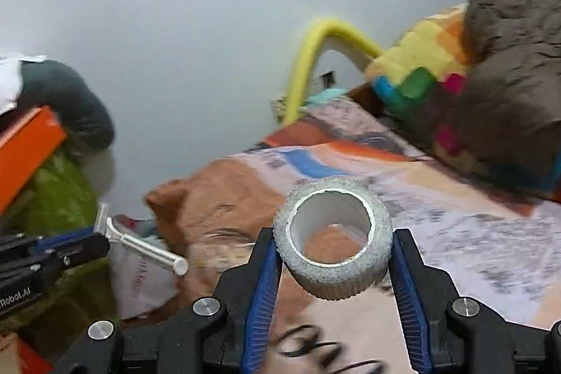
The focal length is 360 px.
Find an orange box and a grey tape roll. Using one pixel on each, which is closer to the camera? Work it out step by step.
Orange box: at (28, 133), depth ≈ 54.2 cm
Grey tape roll: at (336, 279), depth ≈ 10.3 cm
Comparison: 10.3 < 54.2
Answer: grey tape roll
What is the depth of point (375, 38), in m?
1.618
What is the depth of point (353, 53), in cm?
155.5
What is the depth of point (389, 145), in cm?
75.4
